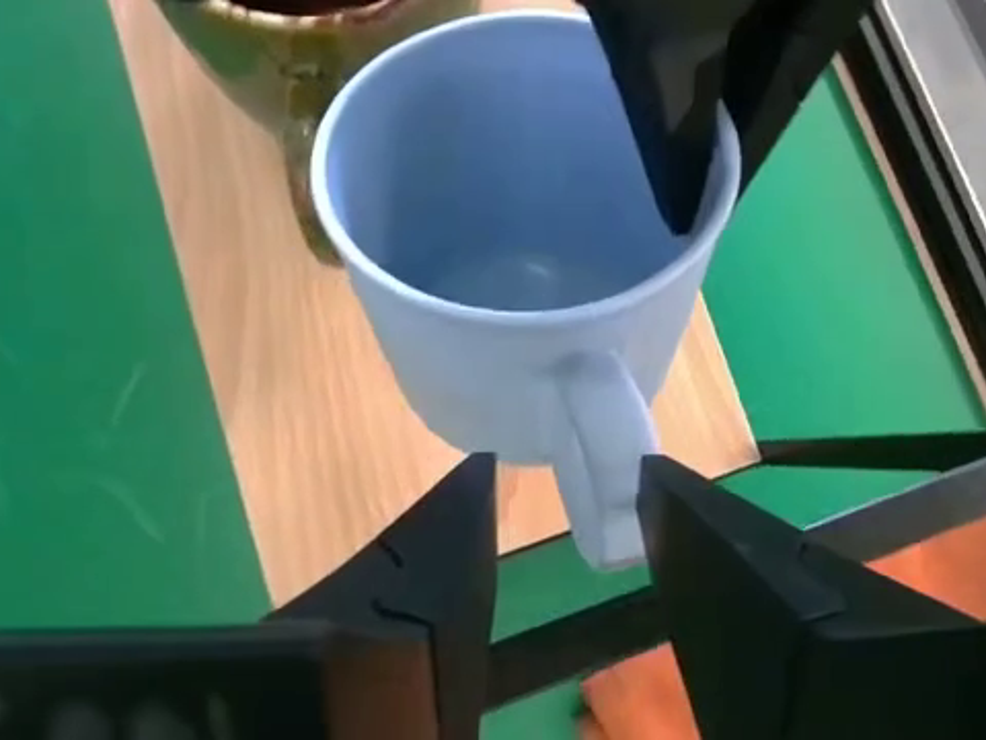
Query: Were the pale mug at x=522, y=274 swapped with the brown-gold mug at x=282, y=50, would the pale mug at x=522, y=274 move toward the left side of the frame?
Result: yes
Query: In Hebrew reading order, which of the brown-gold mug at x=282, y=50 or the pale mug at x=522, y=274 would be read last?
Result: the brown-gold mug
